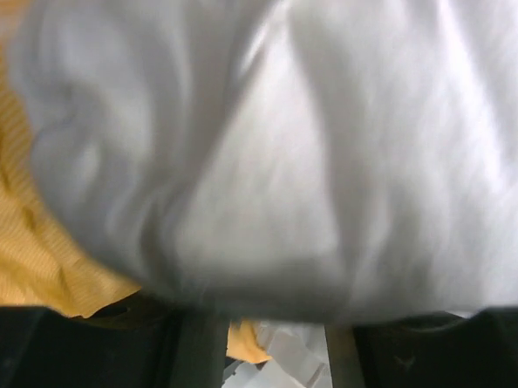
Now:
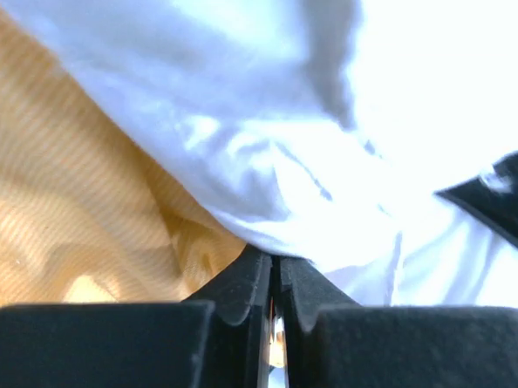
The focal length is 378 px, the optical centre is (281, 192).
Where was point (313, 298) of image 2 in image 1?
on the gripper
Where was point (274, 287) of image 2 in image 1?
on the gripper
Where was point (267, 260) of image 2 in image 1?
on the gripper
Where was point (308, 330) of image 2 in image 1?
on the gripper
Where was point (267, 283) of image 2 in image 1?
on the gripper
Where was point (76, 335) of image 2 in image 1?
on the gripper
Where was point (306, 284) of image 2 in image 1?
on the gripper
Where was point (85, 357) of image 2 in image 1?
on the gripper
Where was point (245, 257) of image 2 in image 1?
on the gripper
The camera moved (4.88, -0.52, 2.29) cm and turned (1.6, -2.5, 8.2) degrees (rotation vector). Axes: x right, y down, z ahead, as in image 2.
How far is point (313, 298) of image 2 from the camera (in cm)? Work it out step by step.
In image 1: it moves with the camera, so can't triangulate
Depth: about 8.0 cm
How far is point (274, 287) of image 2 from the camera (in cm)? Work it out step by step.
In image 1: it moves with the camera, so can't triangulate
Depth: about 10.0 cm
